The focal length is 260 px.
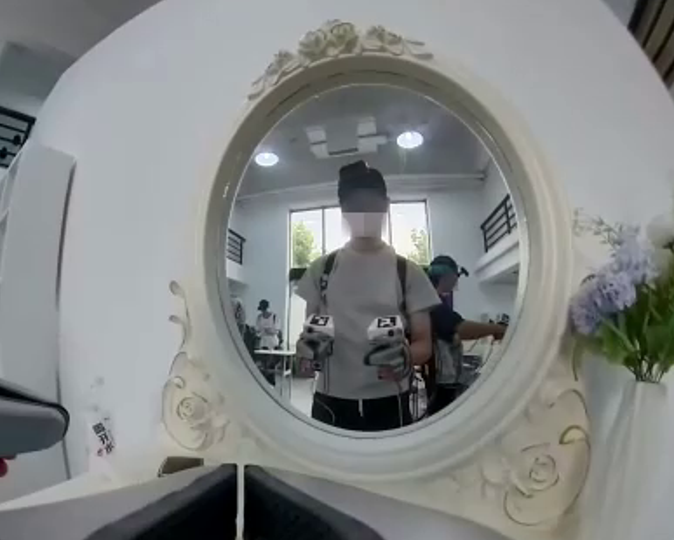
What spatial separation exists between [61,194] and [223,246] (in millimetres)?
1086

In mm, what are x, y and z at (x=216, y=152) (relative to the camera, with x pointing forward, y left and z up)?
(430, 194, 217)

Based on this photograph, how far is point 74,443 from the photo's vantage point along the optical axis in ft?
1.779

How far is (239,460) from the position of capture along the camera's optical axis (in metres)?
0.315

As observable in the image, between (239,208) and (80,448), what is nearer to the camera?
(239,208)

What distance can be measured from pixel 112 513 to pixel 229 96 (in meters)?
0.620

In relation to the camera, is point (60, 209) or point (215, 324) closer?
point (215, 324)

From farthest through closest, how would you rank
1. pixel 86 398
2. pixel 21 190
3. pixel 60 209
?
pixel 60 209
pixel 21 190
pixel 86 398

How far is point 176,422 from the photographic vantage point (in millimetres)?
340

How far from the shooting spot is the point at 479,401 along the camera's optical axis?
28.3cm

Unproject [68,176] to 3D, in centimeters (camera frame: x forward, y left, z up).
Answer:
(80.6, 113.7, 52.7)

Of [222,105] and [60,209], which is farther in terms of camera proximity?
[60,209]

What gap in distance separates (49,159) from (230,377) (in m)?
1.315

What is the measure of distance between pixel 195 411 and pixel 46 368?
0.983 meters

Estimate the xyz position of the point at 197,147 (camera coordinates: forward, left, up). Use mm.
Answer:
(486, 262, 267)

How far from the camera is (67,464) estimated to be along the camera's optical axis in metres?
0.531

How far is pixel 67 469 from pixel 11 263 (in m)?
0.979

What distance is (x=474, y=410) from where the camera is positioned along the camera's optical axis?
278mm

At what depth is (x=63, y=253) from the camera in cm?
71.4

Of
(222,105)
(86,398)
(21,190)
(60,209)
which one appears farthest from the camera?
(60,209)

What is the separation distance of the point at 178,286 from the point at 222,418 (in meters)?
0.239

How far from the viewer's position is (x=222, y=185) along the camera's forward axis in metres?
0.432

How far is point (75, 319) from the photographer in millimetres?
624
